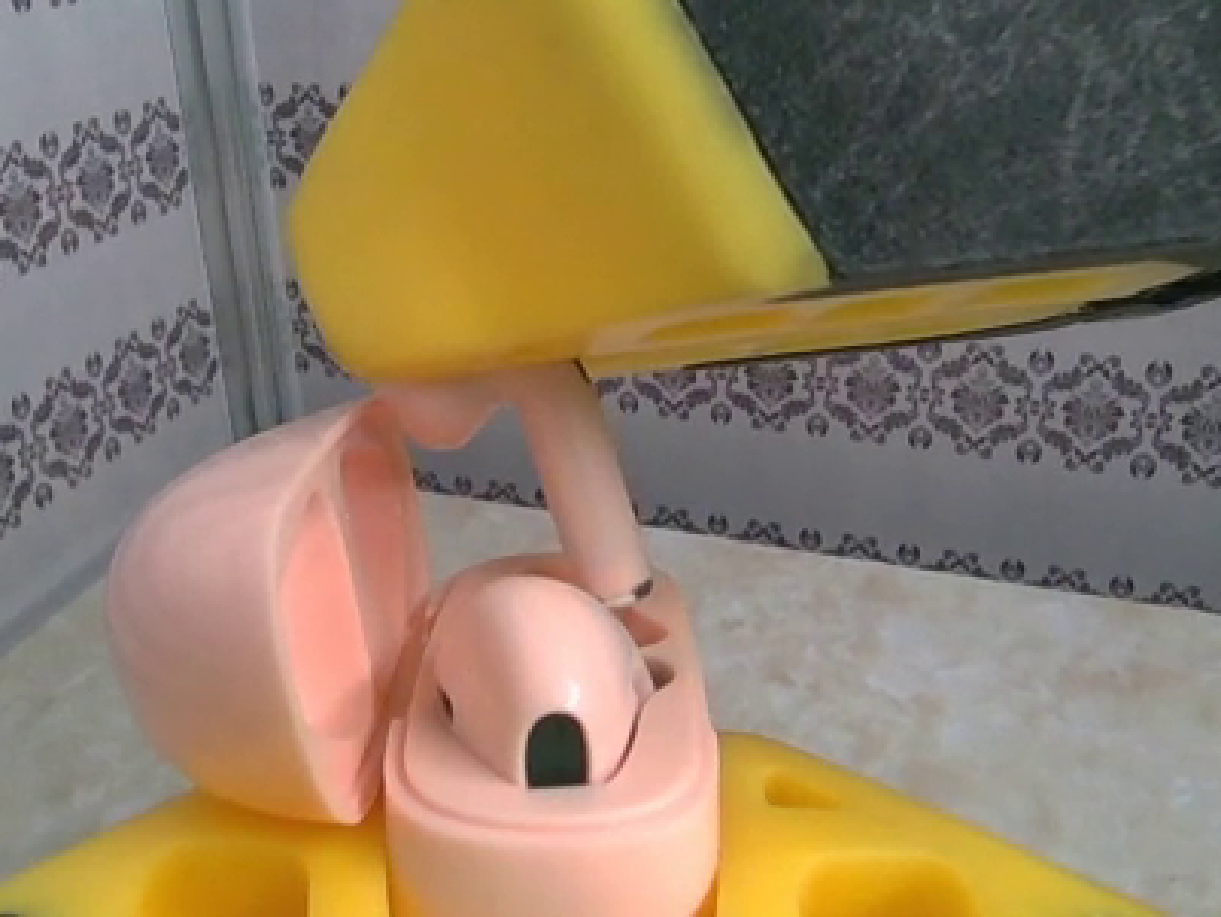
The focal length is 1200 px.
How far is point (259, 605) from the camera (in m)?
0.066
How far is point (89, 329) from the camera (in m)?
0.699
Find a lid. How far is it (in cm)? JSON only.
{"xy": [268, 581], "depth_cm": 6.6}
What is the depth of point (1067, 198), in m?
0.066
